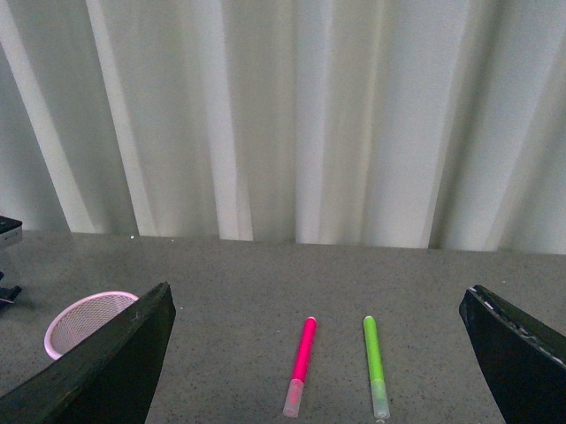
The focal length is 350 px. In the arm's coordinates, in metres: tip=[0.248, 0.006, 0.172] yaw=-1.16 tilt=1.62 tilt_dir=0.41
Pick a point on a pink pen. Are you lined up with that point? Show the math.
Pink pen: at (303, 353)
Where the gripper would land if lowered vertically: below the picture
Gap right in the picture ≈ 0.009 m
Gap up in the picture ≈ 0.216 m
Picture right, in the arm's axes = (cos(yaw), sin(yaw)) = (cos(-1.16), sin(-1.16)) = (0.399, -0.917)
Picture up, in the arm's axes = (-sin(yaw), cos(yaw)) = (0.917, 0.399)
Move = gap right * picture right + gap up * picture up = 0.009 * (0.399, -0.917) + 0.216 * (0.917, 0.399) = (0.202, 0.078) m
New position = tip + move = (0.248, 0.006) + (0.202, 0.078) = (0.450, 0.084) m
Length of the move = sqrt(0.202^2 + 0.078^2) = 0.217 m
Lined up (within 0.02 m)? 0.217 >= 0.02, so no
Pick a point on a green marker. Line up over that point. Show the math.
Green marker: at (370, 330)
Where the gripper would land if lowered vertically: below the picture
Gap right in the picture ≈ 0.096 m
Gap up in the picture ≈ 0.252 m
Picture right, in the arm's axes = (cos(yaw), sin(yaw)) = (cos(-1.16), sin(-1.16)) = (0.399, -0.917)
Picture up, in the arm's axes = (-sin(yaw), cos(yaw)) = (0.917, 0.399)
Move = gap right * picture right + gap up * picture up = 0.096 * (0.399, -0.917) + 0.252 * (0.917, 0.399) = (0.269, 0.013) m
New position = tip + move = (0.248, 0.006) + (0.269, 0.013) = (0.517, 0.019) m
Length of the move = sqrt(0.269^2 + 0.013^2) = 0.269 m
Lined up before the move (within 0.02 m)? 0.269 >= 0.02, so no
